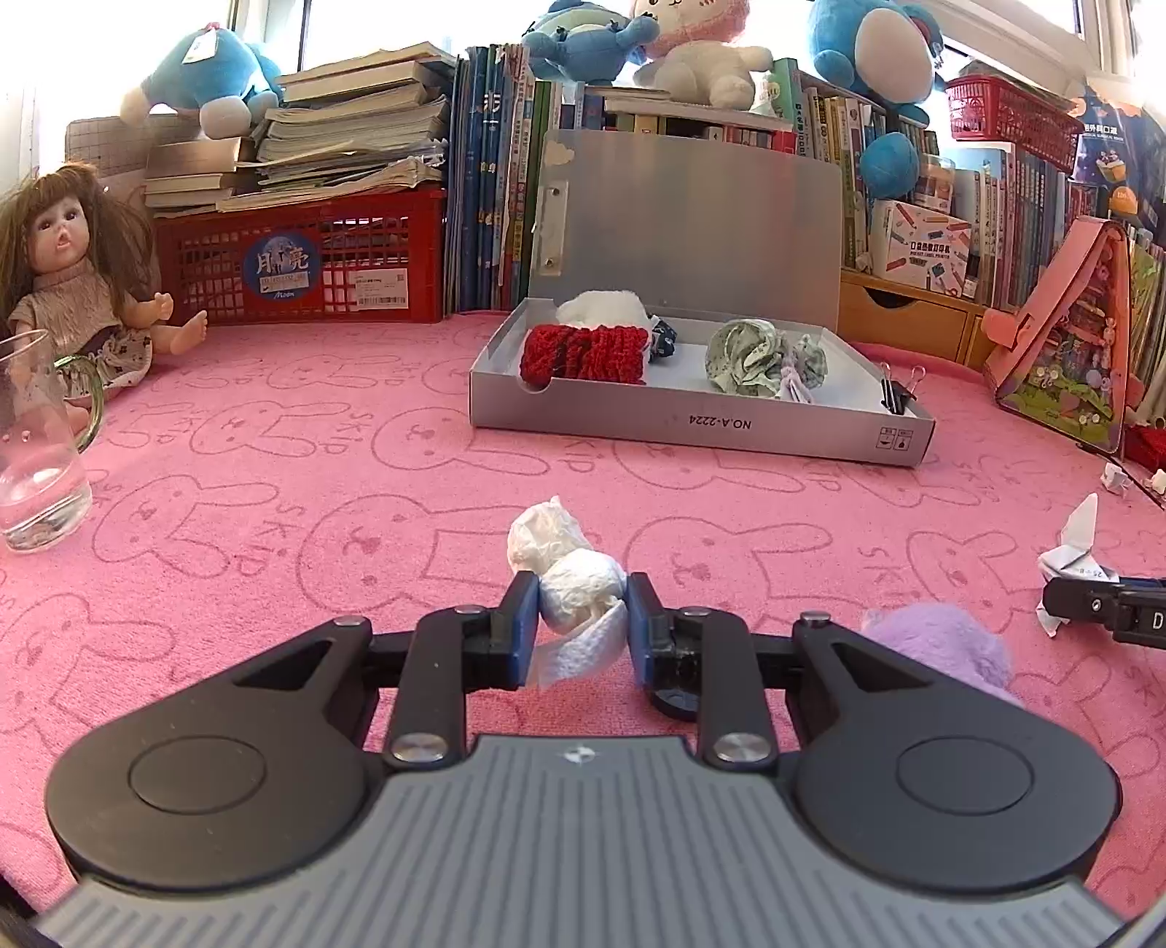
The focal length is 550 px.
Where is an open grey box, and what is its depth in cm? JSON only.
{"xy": [699, 426], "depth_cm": 30.9}
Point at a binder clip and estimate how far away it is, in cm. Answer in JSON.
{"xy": [901, 392], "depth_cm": 34.0}
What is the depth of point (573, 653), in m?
0.137
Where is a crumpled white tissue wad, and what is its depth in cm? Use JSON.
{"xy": [555, 539], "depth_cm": 15.9}
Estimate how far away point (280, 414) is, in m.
0.321
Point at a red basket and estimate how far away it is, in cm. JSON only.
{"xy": [305, 262], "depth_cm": 50.5}
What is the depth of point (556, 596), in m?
0.146
